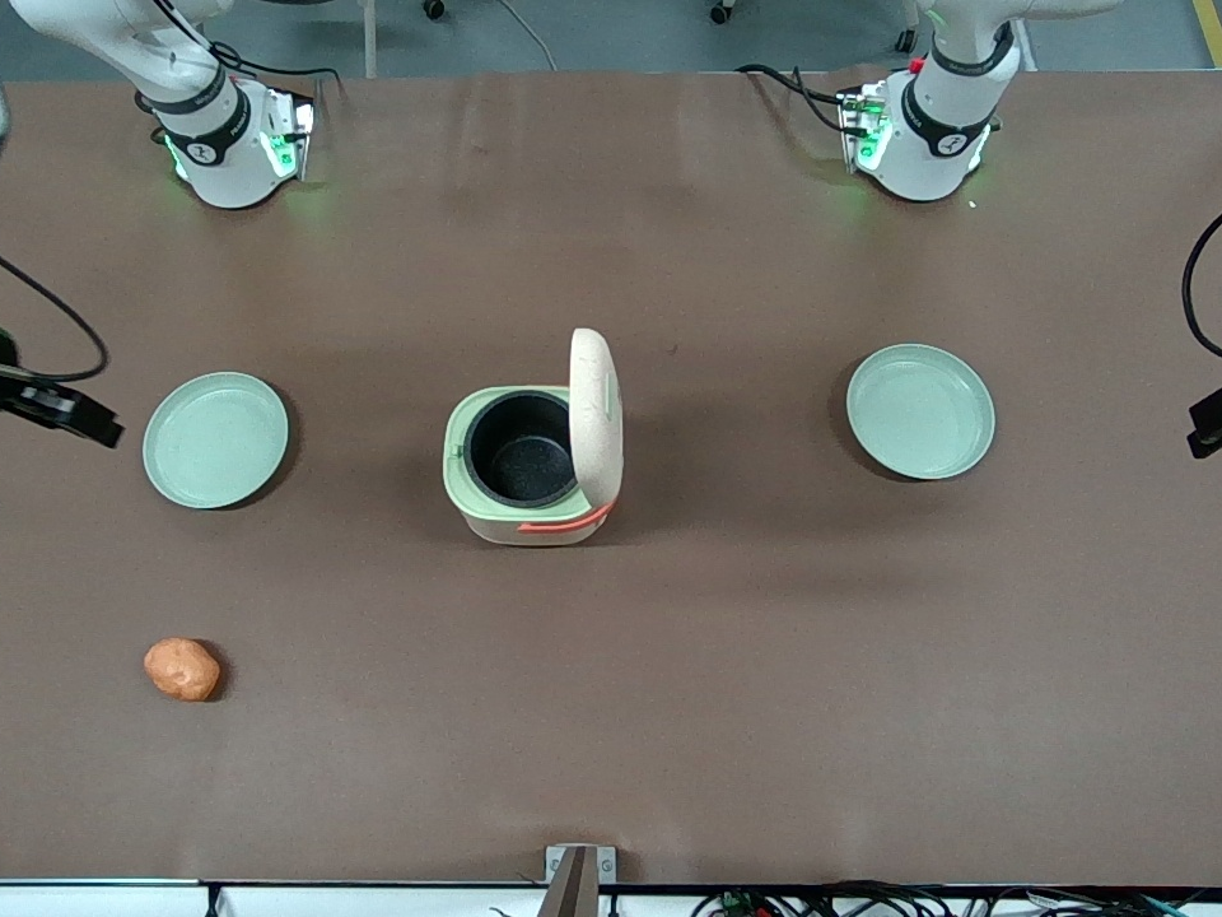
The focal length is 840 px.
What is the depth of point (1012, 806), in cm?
97.5
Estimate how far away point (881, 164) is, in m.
1.26
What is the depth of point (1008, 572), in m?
1.07
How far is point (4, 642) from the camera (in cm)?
106.2
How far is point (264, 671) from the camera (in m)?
1.05
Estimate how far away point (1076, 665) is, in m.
1.03
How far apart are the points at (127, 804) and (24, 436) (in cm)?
52.9
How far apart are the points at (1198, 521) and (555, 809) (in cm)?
90.2
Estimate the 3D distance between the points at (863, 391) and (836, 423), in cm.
6.0
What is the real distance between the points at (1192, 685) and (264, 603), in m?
1.16
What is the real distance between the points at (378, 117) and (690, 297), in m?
0.59
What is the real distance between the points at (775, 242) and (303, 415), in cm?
73.4
